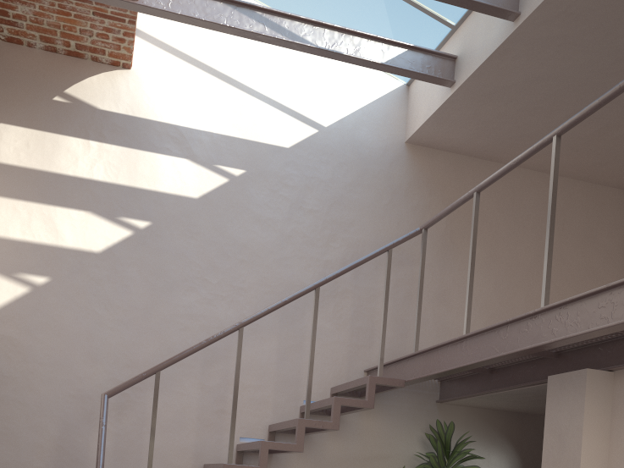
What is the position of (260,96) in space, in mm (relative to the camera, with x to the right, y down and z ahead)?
(-428, -1076, 6943)

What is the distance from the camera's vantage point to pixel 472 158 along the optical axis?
24.2 ft

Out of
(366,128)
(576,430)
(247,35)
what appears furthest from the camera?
(366,128)

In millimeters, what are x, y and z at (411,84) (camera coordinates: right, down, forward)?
(858, -1235, 7340)

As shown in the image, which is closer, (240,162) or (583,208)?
(240,162)

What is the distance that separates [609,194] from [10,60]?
534 centimetres

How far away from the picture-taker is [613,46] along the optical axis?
18.6 feet

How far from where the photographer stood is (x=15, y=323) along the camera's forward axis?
585 centimetres

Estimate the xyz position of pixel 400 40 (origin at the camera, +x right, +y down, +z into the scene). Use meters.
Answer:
(0.71, -1.49, 6.91)

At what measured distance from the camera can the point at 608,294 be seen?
11.9 feet

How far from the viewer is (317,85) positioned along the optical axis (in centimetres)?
712

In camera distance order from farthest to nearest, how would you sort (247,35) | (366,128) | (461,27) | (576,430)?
(366,128) > (461,27) > (247,35) > (576,430)

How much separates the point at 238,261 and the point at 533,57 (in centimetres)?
260

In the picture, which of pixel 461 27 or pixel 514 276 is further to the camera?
pixel 514 276

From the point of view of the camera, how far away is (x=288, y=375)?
249 inches

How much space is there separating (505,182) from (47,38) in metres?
3.98

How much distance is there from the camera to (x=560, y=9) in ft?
17.6

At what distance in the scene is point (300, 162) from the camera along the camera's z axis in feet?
22.6

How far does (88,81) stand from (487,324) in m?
3.85

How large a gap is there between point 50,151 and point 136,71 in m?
0.96

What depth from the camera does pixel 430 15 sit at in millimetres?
6532

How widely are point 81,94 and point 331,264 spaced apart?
92.3 inches

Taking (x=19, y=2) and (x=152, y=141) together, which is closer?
(x=19, y=2)
